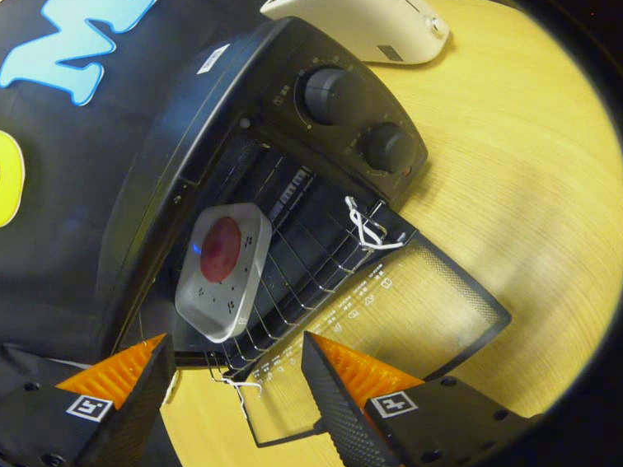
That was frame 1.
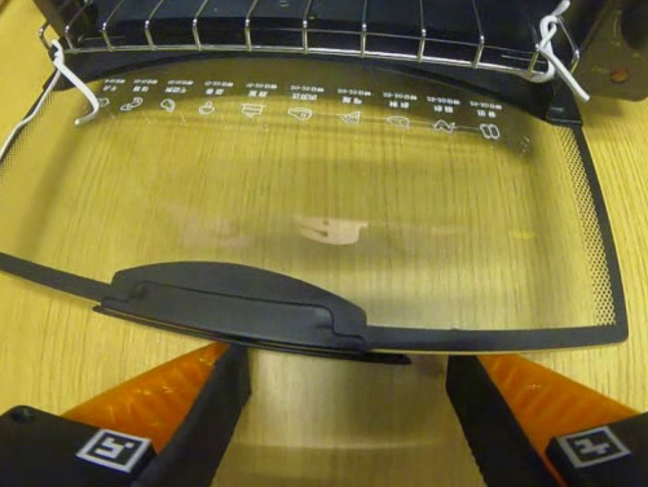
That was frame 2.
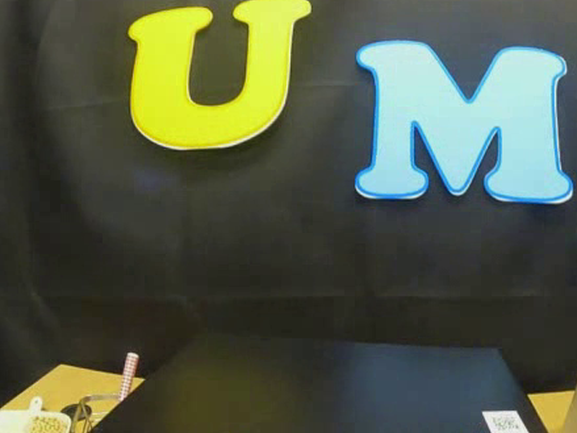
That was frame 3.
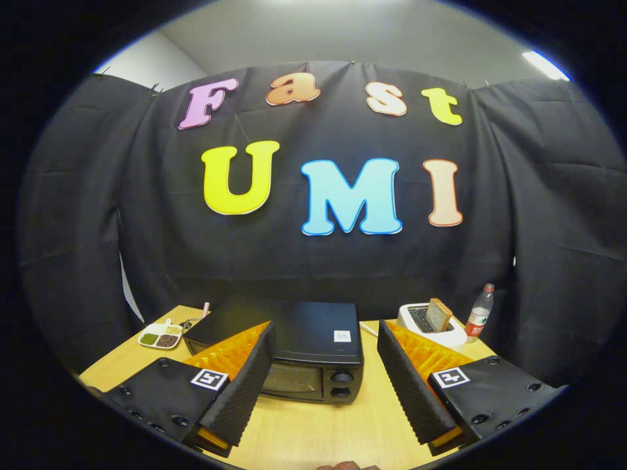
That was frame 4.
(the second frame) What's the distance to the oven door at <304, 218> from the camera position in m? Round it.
0.17 m
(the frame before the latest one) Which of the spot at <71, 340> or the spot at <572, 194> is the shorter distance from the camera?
the spot at <572, 194>
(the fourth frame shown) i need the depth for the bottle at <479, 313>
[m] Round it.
0.42 m
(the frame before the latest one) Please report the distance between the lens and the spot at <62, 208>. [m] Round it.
0.71 m
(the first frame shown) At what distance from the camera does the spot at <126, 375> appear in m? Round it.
0.08 m
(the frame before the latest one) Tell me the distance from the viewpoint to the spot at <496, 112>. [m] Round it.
0.60 m
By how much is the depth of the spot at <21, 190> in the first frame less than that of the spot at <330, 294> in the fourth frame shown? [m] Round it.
0.39 m
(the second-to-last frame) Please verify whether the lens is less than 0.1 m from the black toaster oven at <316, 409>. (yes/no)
no
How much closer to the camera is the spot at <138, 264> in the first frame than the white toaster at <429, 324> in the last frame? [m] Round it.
0.27 m
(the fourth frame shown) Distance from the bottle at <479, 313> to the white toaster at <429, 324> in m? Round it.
0.21 m
